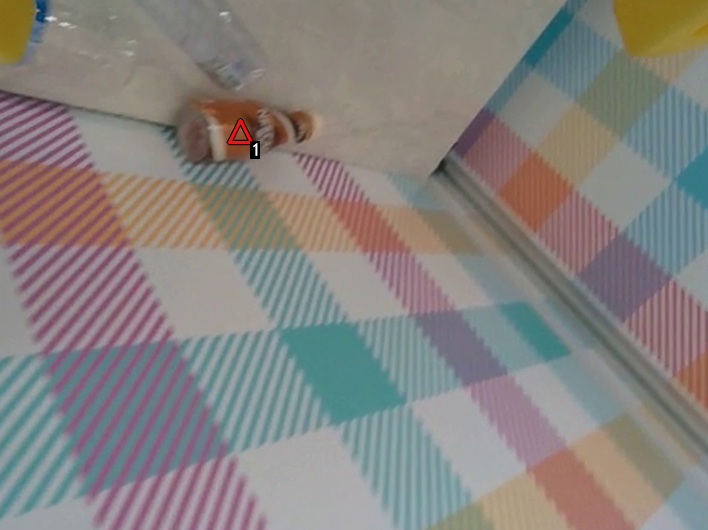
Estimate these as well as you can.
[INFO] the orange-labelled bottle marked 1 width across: 5.5 cm.
